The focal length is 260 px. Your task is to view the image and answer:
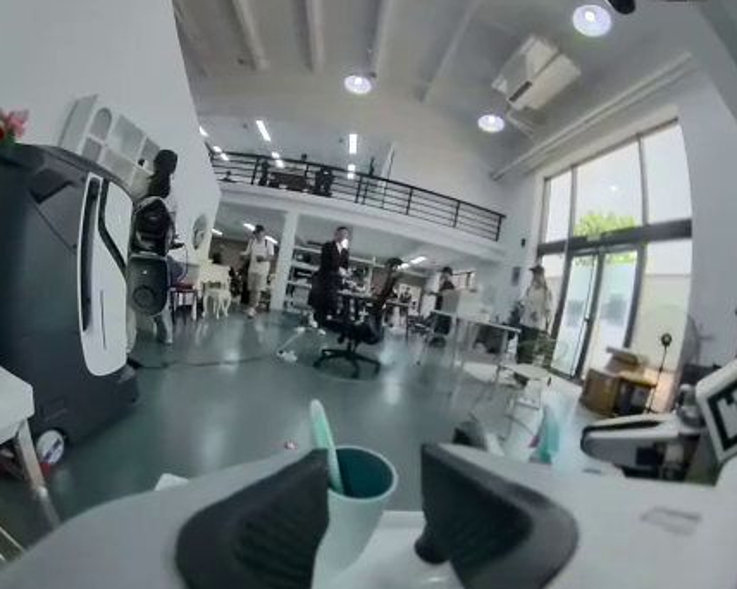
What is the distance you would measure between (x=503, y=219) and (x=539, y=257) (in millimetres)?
1502

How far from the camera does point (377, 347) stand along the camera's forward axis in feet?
11.61

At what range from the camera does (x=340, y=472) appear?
23.6 centimetres

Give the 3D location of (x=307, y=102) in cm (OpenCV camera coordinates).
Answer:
(-137.6, -448.2, 529.7)

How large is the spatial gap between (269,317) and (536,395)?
3909mm

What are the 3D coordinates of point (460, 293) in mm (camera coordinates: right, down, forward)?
(926, -17, 2543)

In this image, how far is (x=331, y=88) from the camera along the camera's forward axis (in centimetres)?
525.8

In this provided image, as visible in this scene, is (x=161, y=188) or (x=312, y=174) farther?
(x=312, y=174)

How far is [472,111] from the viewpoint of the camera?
17.365 feet

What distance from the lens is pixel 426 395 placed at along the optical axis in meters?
2.02

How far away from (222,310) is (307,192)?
11.019 ft

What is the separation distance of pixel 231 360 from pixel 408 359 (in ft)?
6.97

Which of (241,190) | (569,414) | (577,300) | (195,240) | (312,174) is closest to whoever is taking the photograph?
(569,414)

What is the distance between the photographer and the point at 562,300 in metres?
4.23

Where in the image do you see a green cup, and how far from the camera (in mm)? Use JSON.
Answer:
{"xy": [359, 500], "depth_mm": 171}

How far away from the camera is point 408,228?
220.87 inches

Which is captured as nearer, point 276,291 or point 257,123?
point 276,291

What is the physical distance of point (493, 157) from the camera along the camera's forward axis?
5.92m
